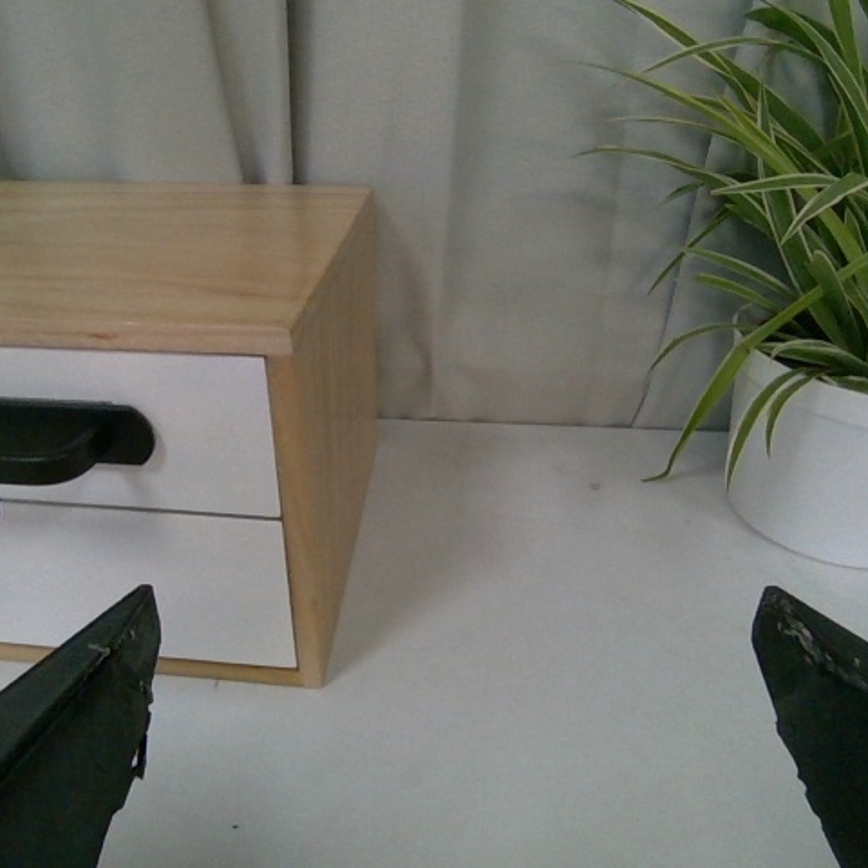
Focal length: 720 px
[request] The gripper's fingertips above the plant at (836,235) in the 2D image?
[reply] No
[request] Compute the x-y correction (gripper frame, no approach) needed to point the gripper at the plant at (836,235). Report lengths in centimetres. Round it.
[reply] 25 centimetres right; 3 centimetres down
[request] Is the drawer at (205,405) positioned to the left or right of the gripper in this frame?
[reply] Left
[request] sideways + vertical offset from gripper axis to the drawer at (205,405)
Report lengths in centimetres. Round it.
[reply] 8 centimetres left; 7 centimetres down
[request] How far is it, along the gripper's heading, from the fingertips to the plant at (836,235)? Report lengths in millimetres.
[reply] 343 millimetres
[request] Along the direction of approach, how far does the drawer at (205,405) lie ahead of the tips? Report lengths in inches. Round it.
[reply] 7 inches
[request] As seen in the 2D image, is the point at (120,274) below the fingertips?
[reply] No
